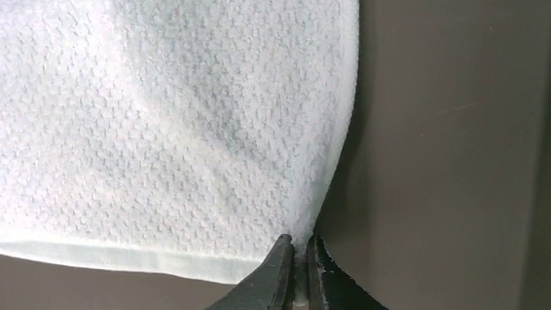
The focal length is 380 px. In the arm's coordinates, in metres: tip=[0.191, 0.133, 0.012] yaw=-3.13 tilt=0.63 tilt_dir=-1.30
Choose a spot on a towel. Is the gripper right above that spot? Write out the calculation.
Towel: at (178, 85)
Going straight down, the gripper lands at: (309, 233)
Error right in the picture ≈ -0.053 m
Error up in the picture ≈ 0.059 m
Picture right, in the arm's axes = (cos(yaw), sin(yaw)) = (cos(-3.13), sin(-3.13)) = (-1.000, -0.012)
Picture up, in the arm's axes = (-sin(yaw), cos(yaw)) = (0.012, -1.000)
Move = error right × picture right + error up × picture up = -0.053 × (-1.000, -0.012) + 0.059 × (0.012, -1.000) = (0.054, -0.058) m
Target = tip + move = (0.191, 0.133) + (0.054, -0.058) = (0.245, 0.075) m
Length of the move = √(0.054² + (-0.058)²) = 0.079 m
Lined up (within 0.02 m)? 0.079 ≥ 0.02, so no
